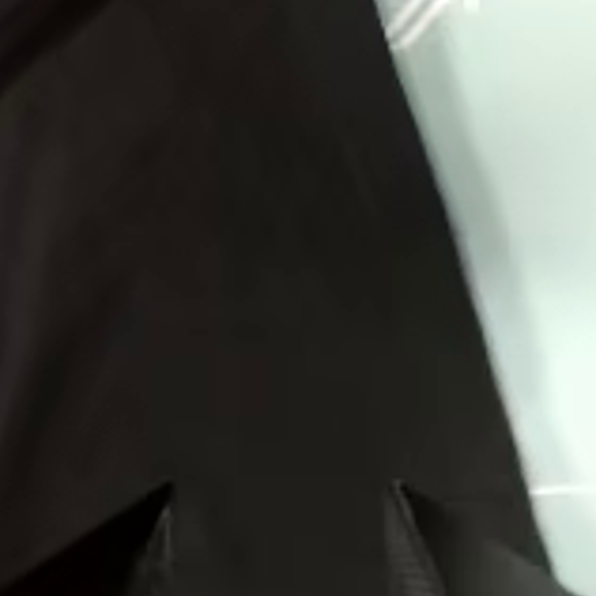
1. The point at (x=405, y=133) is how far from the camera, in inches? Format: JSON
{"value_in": 8.4}
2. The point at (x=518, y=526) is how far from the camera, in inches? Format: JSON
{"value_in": 9.0}
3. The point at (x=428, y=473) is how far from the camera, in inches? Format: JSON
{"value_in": 9.3}
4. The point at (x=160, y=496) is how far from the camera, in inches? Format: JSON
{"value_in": 7.1}
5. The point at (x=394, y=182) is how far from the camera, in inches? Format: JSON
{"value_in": 8.6}
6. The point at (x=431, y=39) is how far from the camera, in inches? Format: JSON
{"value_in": 8.0}
